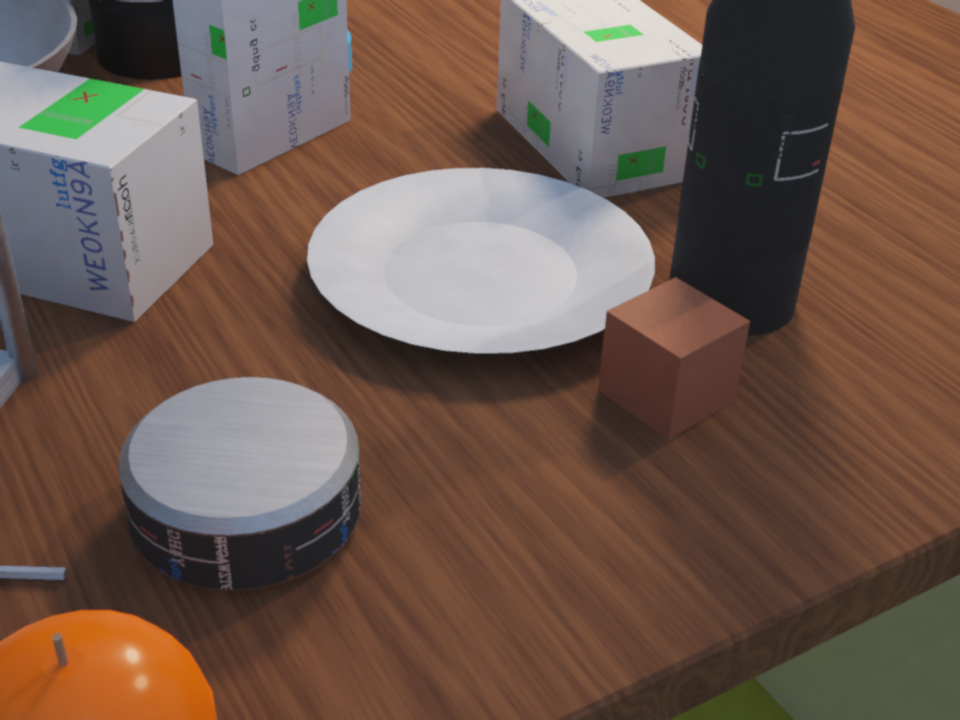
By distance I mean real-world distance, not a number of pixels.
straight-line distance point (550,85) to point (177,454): 32.8cm
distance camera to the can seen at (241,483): 43.9cm
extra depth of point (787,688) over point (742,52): 83.1cm
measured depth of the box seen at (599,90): 63.6cm
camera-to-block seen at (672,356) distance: 49.8cm
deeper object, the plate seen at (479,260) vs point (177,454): the plate seen at (479,260)
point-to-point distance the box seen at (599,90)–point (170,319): 23.8cm
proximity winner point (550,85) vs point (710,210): point (710,210)
